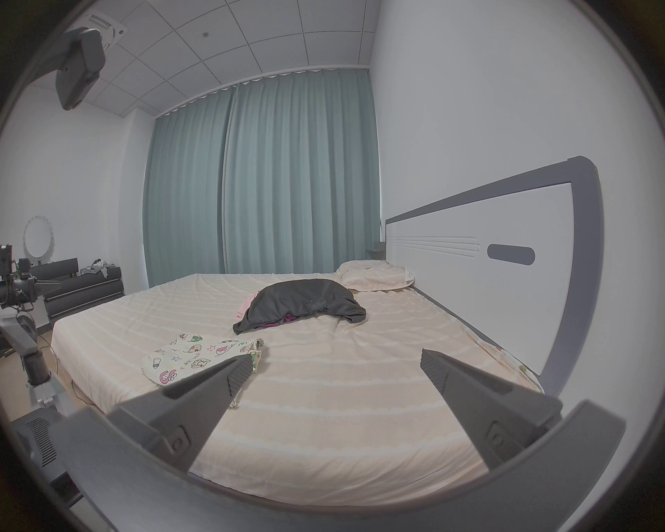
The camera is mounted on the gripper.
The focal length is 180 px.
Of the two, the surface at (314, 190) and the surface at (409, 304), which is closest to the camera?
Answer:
the surface at (409, 304)
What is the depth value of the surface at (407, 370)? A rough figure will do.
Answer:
0.4 m
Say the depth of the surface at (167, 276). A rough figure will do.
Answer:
1.9 m
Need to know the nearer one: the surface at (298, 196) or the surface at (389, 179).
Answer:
the surface at (389, 179)
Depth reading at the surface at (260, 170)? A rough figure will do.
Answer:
1.7 m
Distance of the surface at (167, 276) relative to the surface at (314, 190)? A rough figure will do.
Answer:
2.2 m
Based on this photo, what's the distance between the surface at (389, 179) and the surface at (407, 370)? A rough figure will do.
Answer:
1.5 m
